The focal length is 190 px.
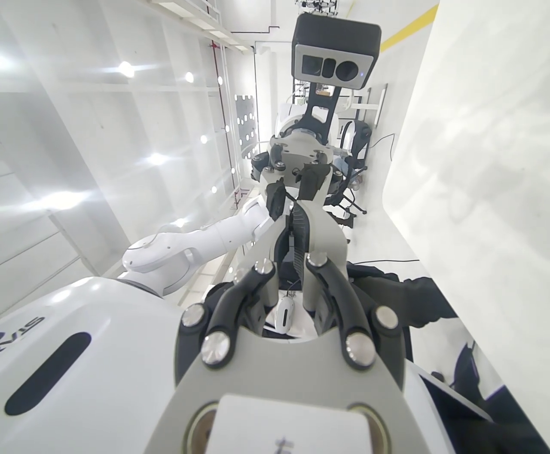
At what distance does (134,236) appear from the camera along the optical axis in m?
3.908

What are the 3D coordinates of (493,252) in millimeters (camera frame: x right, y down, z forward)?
(227, 45, 216)

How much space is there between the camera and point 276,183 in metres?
0.164

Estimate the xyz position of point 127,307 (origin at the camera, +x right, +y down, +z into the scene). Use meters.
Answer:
(-0.241, 0.139, 0.282)

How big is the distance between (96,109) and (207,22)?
3254 mm

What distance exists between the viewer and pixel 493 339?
20.6 cm

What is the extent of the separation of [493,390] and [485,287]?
0.528 meters

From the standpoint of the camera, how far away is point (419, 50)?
168.8 centimetres

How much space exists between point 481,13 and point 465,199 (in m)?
0.254

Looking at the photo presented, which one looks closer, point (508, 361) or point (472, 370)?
point (508, 361)

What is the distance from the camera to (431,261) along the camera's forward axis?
1.028 ft

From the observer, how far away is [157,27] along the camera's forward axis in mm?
3927

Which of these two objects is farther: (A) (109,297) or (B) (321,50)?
(A) (109,297)

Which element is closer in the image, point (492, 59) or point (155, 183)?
point (492, 59)

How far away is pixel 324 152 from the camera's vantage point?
0.208m

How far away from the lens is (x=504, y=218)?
0.206 m

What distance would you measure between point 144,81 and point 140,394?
17.592 feet
